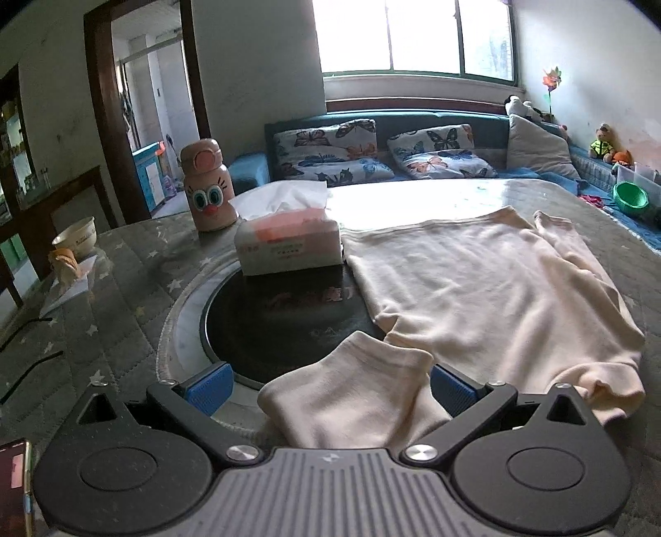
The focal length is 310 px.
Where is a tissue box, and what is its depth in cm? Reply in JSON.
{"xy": [299, 239], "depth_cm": 33.4}
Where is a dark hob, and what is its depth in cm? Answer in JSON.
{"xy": [272, 325], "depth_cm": 29.2}
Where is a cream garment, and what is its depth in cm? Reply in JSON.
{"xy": [501, 297], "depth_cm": 27.3}
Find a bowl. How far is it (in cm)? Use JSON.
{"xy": [79, 237], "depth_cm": 47.5}
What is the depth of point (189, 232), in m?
0.495
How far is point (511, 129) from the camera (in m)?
1.708
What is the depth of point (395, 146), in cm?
170.5
